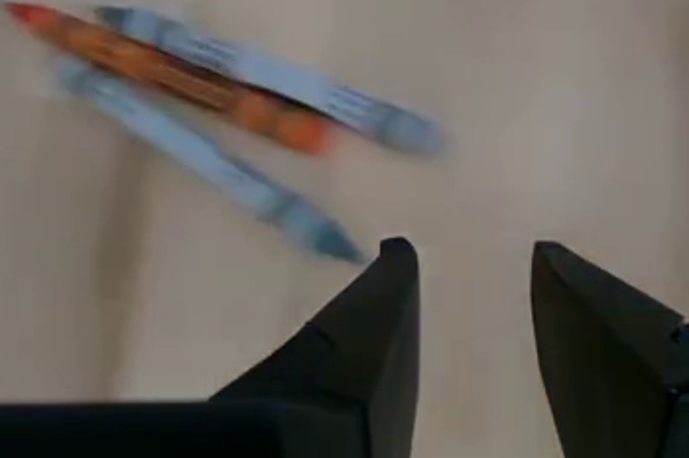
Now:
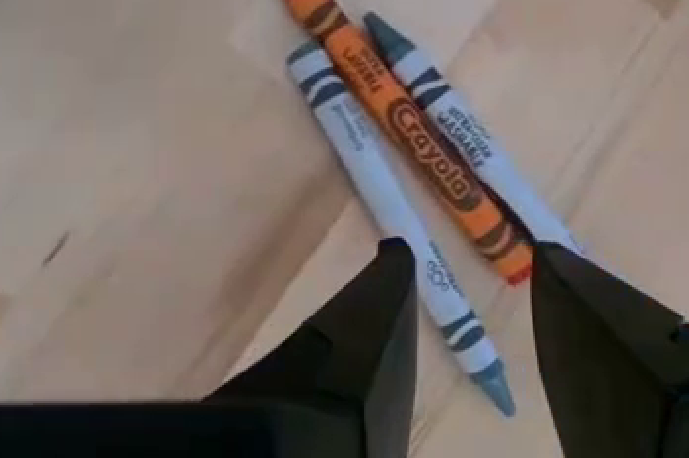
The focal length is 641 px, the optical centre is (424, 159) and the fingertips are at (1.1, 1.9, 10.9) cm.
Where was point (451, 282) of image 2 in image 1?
[249, 175]
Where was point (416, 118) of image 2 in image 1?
[165, 65]
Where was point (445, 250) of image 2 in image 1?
[238, 153]
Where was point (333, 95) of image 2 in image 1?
[97, 83]
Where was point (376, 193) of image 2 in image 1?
[165, 138]
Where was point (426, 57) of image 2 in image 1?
[150, 14]
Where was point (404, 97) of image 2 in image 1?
[146, 53]
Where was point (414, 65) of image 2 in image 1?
[144, 25]
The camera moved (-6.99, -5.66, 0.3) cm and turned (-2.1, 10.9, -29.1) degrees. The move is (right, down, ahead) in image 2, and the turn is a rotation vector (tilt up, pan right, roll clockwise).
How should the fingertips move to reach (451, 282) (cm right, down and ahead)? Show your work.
In image 1: (249, 175)
Lens distortion: small
Corrected for the turn = (249, 175) rotated by (2.1, -10.9, 29.1) degrees = (136, 27)
Parallax in x = 136 - 451 = -315 px
Pixels from centre = 136 - 424 = -288 px
Depth = (focal length * move right - pixels from centre * move ahead) / parallax = (641 * (-6.99) - (-288) * 0.3) / (-315) = (-4480.59 - (-86.4)) / (-315) = -4394.19 / (-315) = 13.9 cm
Right of the camera = (x - centre x) * depth / focal length = (451 - 424) * 13.9 / 641 = 0.6 cm
Down from the camera = (y - centre y) * depth / focal length = (282 - 159) * 13.9 / 641 = 2.7 cm
From the fingertips = (right, down, depth) - fingertips = (0.6, 2.7, 13.9) - (1.1, 1.9, 10.9) = (-0.5, 0.8, 3.0) cm
Between the fingers? no
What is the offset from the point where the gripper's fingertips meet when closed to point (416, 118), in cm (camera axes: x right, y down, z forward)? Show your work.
In image 1: (165, 65)
Lens distortion: small
Corrected for the turn = (165, 65) rotated by (2.1, -10.9, 29.1) degrees = (108, -127)
Parallax in x = 108 - 416 = -308 px
Pixels from centre = 108 - 424 = -316 px
Depth = (focal length * move right - pixels from centre * move ahead) / parallax = (641 * (-6.99) - (-316) * 0.3) / (-308) = (-4480.59 - (-94.8)) / (-308) = -4385.79 / (-308) = 14.2 cm
Right of the camera = (x - centre x) * depth / focal length = (416 - 424) * 14.2 / 641 = -0.2 cm
Down from the camera = (y - centre y) * depth / focal length = (118 - 159) * 14.2 / 641 = -0.9 cm
From the fingertips = (right, down, depth) - fingertips = (-0.2, -0.9, 14.2) - (1.1, 1.9, 10.9) = (-1.3, -2.8, 3.3) cm
Between the fingers? no
